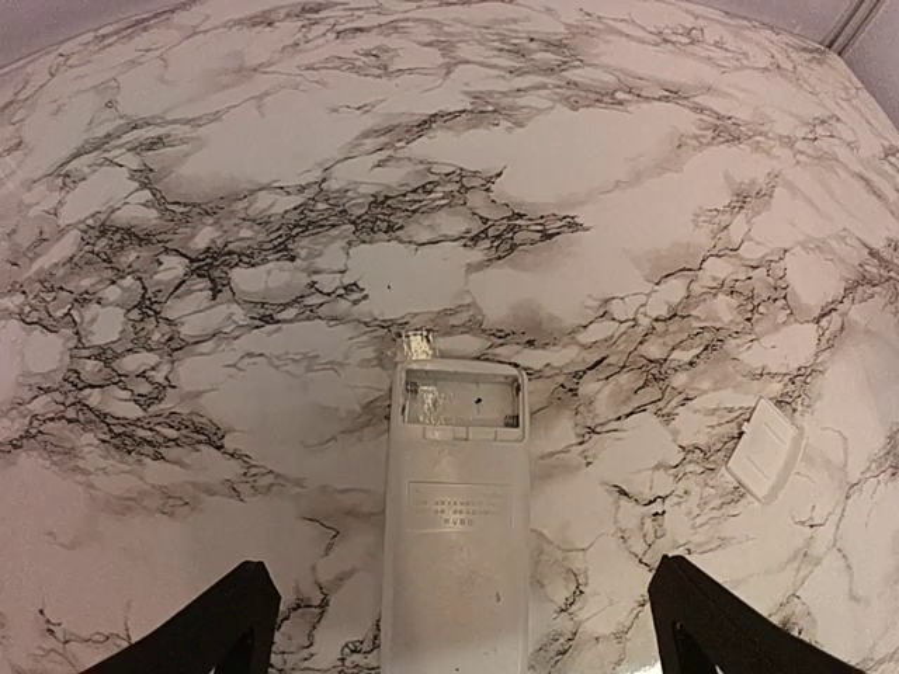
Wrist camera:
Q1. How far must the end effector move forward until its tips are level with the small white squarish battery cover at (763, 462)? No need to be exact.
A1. 10 cm

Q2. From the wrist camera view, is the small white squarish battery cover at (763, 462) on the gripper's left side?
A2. nope

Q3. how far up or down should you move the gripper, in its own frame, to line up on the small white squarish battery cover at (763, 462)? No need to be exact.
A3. down by 5 cm

